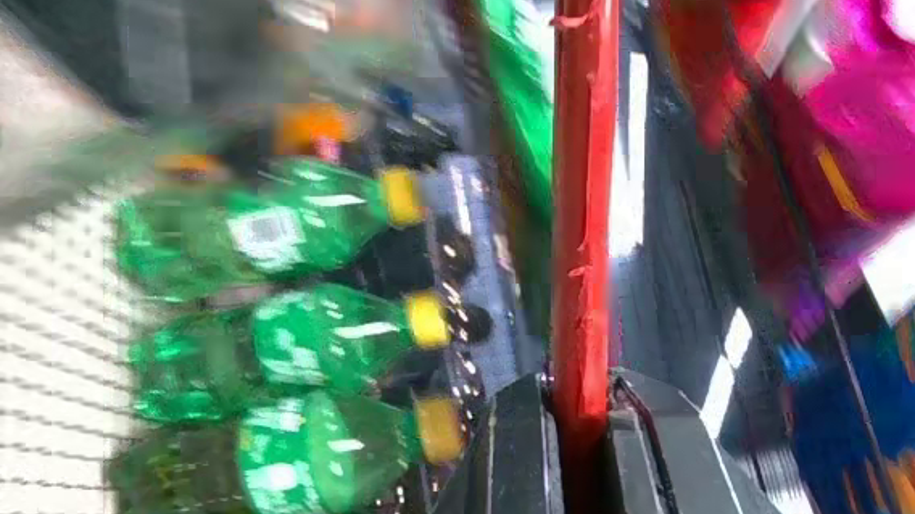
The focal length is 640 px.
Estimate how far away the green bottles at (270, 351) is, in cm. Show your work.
Physical span ~ 15.2 cm
Edge pixels: (138, 376), (447, 318)
Apparent span = sqrt((447 - 138)**2 + (376 - 318)**2) = 314 px
Depth = focal length * physical span / apparent span = 640 * 15.2 / 314 = 31.0 cm
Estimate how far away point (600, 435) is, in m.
0.079
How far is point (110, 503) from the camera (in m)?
0.275
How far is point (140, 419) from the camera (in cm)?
30.2
